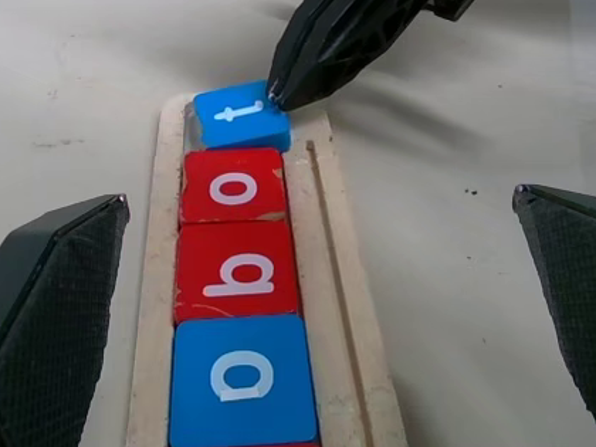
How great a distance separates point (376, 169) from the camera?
0.19 meters

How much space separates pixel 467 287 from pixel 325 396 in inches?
2.06

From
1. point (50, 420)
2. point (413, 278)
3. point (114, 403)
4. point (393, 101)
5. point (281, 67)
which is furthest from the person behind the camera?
point (393, 101)

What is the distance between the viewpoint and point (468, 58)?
9.50 inches

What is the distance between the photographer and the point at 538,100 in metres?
0.22

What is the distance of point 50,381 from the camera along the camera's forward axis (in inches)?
2.77

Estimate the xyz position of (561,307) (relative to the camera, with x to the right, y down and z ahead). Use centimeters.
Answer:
(4.2, 1.3, 9.1)

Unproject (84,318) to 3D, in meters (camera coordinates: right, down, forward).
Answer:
(-0.031, 0.014, 0.081)

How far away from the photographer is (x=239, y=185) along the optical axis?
172 mm

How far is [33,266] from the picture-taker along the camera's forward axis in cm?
7.0

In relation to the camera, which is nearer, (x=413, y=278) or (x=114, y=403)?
(x=114, y=403)

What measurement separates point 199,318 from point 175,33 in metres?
0.16

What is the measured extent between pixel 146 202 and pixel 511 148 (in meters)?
0.13

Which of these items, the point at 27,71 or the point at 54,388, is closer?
the point at 54,388

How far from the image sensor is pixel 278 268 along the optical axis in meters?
0.15

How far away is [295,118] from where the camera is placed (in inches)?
8.11

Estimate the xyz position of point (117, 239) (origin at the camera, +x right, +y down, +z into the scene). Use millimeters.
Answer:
(-32, 3, 99)

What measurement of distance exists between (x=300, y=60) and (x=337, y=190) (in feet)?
0.15

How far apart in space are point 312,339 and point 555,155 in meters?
0.12

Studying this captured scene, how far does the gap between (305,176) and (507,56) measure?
122mm

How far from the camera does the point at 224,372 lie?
131 mm

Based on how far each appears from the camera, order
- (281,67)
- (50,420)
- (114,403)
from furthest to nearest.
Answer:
1. (281,67)
2. (114,403)
3. (50,420)

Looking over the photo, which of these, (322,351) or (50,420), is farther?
(322,351)
